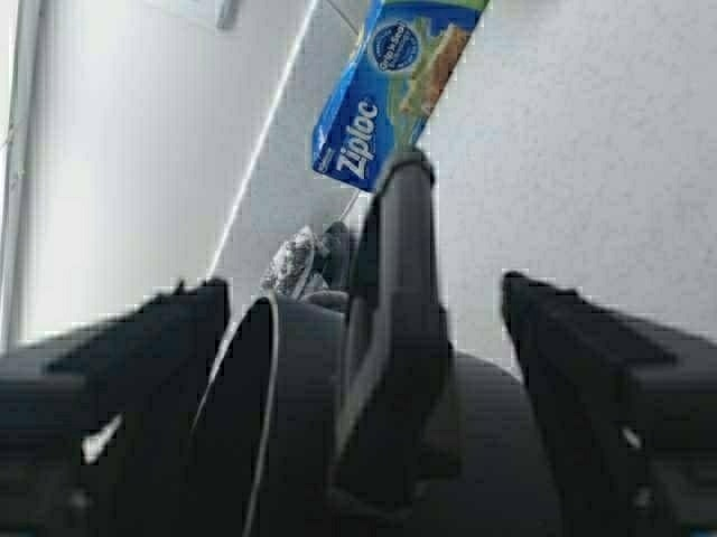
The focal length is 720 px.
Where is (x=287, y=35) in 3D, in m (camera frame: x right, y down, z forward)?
(-0.079, -0.173, 0.570)

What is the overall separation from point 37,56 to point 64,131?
7.5 centimetres

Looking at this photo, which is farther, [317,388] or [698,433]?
[317,388]

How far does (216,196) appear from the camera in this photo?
69.9 cm

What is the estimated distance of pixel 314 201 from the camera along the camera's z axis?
687 millimetres

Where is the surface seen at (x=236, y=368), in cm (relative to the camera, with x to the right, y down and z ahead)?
(-6.8, 5.3, 32.9)

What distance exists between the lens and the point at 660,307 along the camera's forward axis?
189mm

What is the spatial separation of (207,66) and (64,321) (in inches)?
16.36

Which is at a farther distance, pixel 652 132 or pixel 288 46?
pixel 288 46

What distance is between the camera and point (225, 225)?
716 mm

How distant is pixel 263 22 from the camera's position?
0.568 m

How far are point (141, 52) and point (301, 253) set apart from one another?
0.211 m

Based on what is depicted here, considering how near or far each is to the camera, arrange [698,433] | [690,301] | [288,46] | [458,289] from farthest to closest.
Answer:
[288,46]
[458,289]
[690,301]
[698,433]

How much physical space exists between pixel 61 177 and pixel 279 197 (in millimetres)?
211

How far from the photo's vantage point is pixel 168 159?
67.0cm

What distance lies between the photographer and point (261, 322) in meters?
0.306

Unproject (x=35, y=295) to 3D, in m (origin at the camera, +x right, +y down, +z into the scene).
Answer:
(-0.399, 0.048, 0.819)

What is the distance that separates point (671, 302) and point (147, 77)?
529 millimetres

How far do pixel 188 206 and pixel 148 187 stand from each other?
0.042 metres

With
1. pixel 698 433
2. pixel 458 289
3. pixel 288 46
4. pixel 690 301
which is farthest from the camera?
pixel 288 46

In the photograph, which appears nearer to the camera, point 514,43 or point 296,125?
point 514,43

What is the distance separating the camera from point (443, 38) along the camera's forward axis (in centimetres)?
48.3

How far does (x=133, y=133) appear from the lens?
0.651 metres
